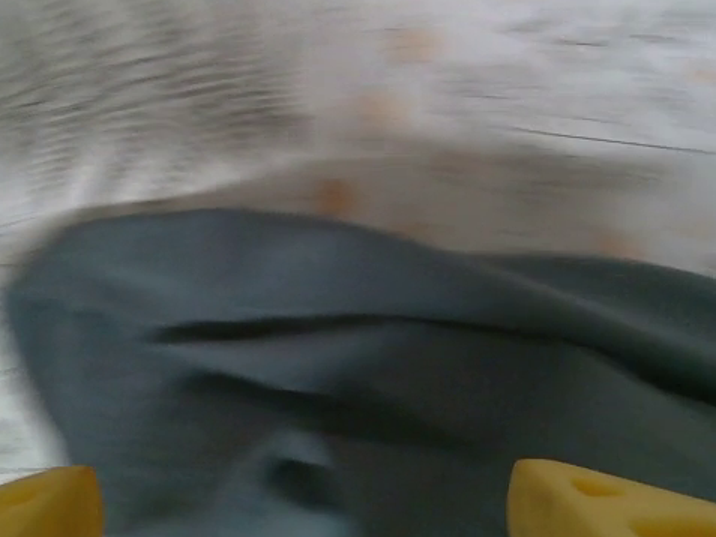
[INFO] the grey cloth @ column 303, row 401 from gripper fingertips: 5.6 in
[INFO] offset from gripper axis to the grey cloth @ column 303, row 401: 0.1 in to the right, 3.0 in down
